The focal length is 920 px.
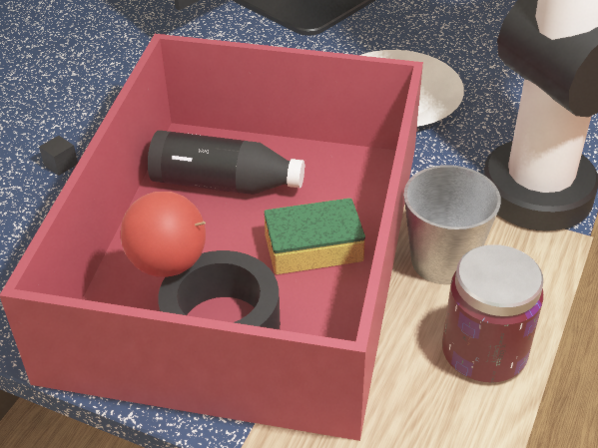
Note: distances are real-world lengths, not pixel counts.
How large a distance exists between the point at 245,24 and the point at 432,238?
1.765 ft

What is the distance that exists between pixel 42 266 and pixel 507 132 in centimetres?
57.0

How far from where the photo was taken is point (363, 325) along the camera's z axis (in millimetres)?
723

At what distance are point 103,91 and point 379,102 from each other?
36.4 centimetres

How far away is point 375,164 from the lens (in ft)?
3.433

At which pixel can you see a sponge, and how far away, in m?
(313,235), 0.911 m

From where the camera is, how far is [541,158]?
93.2 cm

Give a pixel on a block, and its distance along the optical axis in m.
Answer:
(58, 155), 1.029 m

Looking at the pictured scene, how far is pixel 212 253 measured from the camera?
87.9cm

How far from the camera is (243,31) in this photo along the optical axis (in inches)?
49.58

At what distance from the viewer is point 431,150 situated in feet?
3.509

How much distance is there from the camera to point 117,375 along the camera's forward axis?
79.5cm

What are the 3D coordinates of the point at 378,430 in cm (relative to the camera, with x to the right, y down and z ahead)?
(6.9, 17.8, 79.4)

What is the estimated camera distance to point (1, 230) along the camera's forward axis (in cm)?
98.0

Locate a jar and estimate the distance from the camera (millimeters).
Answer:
(492, 312), 763 millimeters

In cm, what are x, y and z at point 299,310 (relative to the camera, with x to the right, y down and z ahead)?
(0.0, 8.4, 88.9)

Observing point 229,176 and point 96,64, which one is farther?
point 96,64

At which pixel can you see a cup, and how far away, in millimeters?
(447, 207), 934 millimeters

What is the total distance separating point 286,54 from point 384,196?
0.188 metres

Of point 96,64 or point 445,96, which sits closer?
point 445,96

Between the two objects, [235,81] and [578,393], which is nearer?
[235,81]
